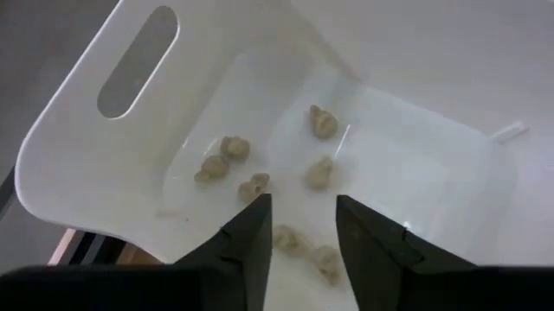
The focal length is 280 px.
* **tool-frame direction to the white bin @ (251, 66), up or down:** up
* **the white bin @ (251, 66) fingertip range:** 10.3 cm
